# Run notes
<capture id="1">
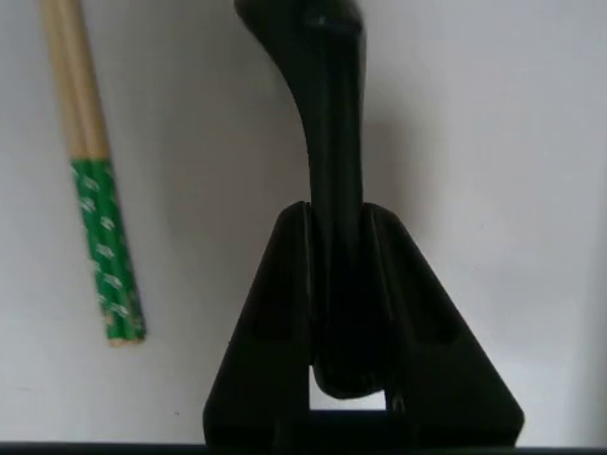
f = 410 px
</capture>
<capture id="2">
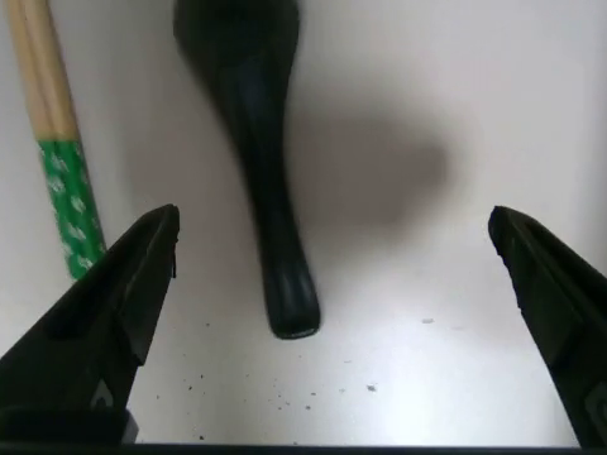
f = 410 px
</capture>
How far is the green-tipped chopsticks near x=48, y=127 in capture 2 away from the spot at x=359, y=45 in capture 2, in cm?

12.3

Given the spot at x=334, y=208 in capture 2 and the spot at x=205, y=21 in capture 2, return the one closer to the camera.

spot at x=205, y=21 in capture 2

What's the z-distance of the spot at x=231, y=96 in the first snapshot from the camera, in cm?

16.5

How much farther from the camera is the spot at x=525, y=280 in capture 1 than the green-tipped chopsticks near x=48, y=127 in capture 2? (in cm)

2.4

